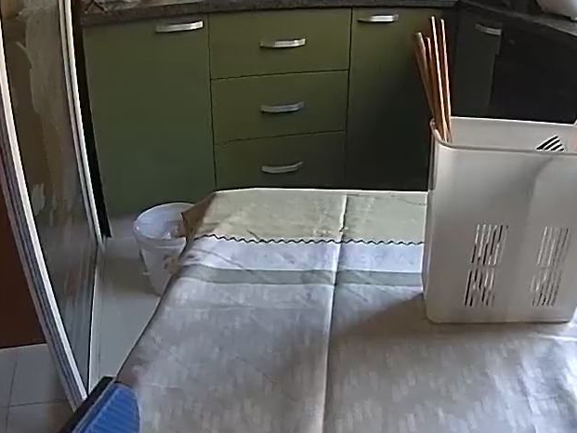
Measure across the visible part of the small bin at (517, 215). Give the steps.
True size ≈ 16.4 cm
Opposite edges: (516, 322), (529, 122)
Size in pixels = sqrt((529 - 516)^2 + (322 - 122)^2) = 200 px
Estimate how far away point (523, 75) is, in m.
1.614
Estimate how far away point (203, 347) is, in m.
0.425
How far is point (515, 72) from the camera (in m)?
1.654
